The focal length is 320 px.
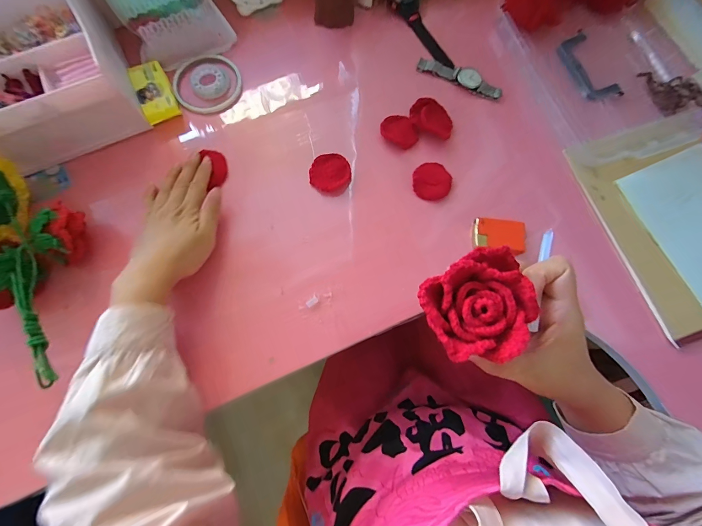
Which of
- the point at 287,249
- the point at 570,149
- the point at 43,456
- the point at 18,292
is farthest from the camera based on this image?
the point at 287,249

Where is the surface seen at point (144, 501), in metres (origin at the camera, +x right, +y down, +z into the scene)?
(-0.148, 0.171, 0.229)

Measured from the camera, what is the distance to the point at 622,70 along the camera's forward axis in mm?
431

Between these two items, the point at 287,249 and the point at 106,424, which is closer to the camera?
the point at 106,424

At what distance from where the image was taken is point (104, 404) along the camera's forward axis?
242 millimetres

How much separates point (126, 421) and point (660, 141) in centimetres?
64.3

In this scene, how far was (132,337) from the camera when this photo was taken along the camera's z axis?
0.279 m

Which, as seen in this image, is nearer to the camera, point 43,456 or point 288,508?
point 43,456

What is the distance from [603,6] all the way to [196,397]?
0.744 meters

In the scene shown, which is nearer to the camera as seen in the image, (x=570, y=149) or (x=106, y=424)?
(x=106, y=424)

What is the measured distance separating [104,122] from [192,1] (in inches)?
7.47

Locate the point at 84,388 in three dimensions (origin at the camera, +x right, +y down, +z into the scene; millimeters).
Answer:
(-206, 97, 248)

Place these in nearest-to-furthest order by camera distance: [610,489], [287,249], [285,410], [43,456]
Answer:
[610,489]
[43,456]
[287,249]
[285,410]

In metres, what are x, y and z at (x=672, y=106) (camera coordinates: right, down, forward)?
(0.413, -0.201, 0.411)

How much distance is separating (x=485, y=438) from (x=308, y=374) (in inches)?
31.68

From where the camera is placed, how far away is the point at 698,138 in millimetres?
399

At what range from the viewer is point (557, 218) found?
2.447 feet

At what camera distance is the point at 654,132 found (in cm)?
40.0

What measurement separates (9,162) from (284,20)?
0.412 metres

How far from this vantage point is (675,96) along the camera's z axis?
41.5cm

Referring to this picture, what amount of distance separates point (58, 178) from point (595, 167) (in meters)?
0.665

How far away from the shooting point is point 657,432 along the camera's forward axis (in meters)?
0.273

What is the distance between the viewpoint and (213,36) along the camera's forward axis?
42.9cm
